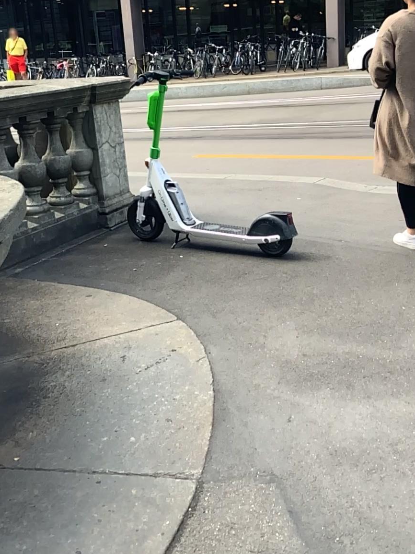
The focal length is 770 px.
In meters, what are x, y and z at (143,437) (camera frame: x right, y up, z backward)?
(-0.23, -0.56, -2.75)

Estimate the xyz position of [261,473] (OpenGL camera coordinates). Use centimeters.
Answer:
(17, -62, -251)

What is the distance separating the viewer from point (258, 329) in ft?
11.8

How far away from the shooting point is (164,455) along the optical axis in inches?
104

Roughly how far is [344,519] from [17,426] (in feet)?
4.12

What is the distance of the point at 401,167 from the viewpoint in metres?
4.39

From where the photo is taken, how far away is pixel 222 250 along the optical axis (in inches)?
186

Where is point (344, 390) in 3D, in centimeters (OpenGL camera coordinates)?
(52, -43, -297)

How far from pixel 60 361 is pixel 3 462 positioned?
30.6 inches

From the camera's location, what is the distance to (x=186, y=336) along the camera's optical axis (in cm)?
356

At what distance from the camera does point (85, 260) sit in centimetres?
470

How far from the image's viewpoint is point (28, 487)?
251 cm

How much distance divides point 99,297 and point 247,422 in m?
1.55

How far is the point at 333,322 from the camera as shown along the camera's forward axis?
3.59 metres

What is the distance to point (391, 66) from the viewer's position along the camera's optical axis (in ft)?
13.7
